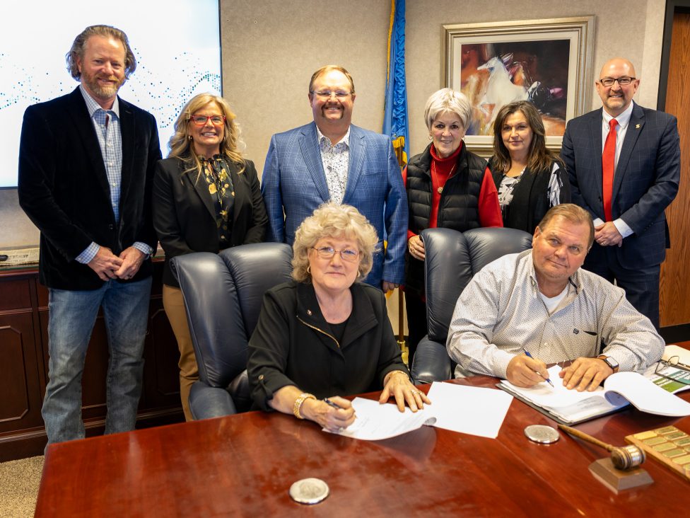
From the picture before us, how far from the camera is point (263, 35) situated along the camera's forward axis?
11.3 feet

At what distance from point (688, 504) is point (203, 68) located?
2.81 m

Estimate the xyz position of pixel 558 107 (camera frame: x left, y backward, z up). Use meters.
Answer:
(-1.34, -3.73, 0.95)

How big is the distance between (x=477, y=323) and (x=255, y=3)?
243 centimetres

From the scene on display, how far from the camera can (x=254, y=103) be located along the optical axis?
3513 millimetres

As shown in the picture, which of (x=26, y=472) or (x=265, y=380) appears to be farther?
(x=26, y=472)

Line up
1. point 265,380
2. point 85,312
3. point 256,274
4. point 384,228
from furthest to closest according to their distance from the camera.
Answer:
1. point 384,228
2. point 85,312
3. point 256,274
4. point 265,380

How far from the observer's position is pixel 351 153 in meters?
2.55

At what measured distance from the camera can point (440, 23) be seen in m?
3.74

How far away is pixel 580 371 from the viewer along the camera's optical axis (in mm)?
1601

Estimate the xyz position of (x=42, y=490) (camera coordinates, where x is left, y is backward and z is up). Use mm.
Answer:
(566, -1103, -432)

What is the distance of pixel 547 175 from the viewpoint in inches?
104

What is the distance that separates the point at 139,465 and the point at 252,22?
2.85 meters

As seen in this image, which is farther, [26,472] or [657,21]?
[657,21]

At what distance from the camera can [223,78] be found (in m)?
3.39

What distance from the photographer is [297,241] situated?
176cm

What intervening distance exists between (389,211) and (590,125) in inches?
44.5

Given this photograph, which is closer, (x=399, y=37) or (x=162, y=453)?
(x=162, y=453)

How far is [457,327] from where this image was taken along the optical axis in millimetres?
1910

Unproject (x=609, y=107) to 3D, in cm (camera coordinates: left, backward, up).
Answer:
(-127, -287, 73)

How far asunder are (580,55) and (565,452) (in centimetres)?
306

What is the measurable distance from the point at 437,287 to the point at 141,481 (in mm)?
1329

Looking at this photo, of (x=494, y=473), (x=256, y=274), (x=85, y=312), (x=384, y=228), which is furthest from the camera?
(x=384, y=228)
